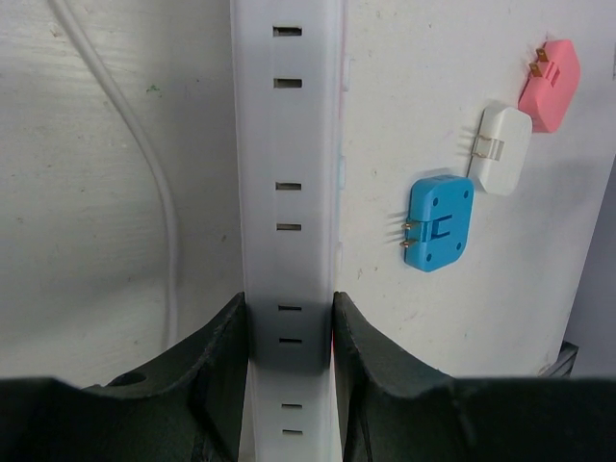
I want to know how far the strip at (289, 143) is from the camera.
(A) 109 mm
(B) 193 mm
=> (A)
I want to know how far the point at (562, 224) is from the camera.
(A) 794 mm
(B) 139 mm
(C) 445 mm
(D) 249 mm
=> (C)
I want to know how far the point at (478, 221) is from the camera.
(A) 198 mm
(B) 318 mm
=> (B)
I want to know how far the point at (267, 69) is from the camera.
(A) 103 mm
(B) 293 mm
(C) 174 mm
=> (A)
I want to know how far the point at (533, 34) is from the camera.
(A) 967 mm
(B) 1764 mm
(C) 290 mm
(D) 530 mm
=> (C)
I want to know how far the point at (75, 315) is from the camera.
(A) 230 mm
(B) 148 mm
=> (B)
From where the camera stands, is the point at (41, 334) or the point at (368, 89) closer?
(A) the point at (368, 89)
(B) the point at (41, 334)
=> (B)
